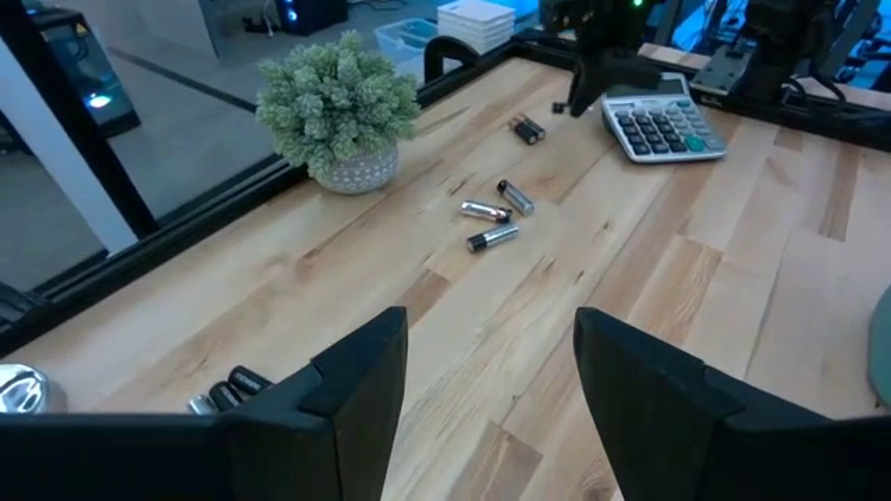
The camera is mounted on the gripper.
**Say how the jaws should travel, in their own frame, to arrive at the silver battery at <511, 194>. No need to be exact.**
It's 0.05 metres right, 0.04 metres down and 0.36 metres forward.

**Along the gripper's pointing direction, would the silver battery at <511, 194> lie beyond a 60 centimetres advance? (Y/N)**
N

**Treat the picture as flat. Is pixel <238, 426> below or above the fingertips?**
Pixel <238, 426> appears below the fingertips in the picture.

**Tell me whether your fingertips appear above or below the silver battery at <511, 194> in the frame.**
The fingertips appear below the silver battery at <511, 194> in the frame.

